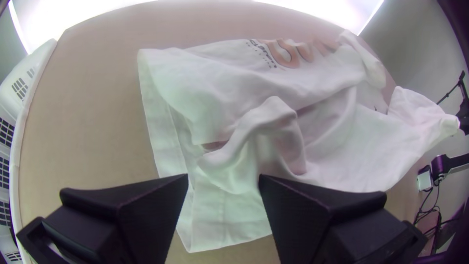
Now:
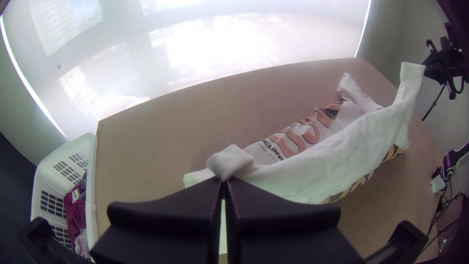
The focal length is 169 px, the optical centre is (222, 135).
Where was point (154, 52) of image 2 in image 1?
out of view
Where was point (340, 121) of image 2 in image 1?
[337, 58]
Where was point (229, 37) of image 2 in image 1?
out of view
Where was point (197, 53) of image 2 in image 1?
out of view
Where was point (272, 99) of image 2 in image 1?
[261, 22]
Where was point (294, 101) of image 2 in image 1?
[286, 31]
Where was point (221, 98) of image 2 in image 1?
[203, 8]
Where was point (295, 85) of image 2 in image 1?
[290, 21]
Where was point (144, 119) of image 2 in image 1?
[110, 20]
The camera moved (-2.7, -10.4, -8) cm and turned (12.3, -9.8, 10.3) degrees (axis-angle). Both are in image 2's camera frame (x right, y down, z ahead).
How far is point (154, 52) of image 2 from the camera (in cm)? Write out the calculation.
In image 1: out of view, so can't triangulate
Depth ≈ 53.5 cm
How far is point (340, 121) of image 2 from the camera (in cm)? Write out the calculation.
In image 1: (337, 58)
Lens distortion: too large to triangulate
Depth ≈ 31.8 cm
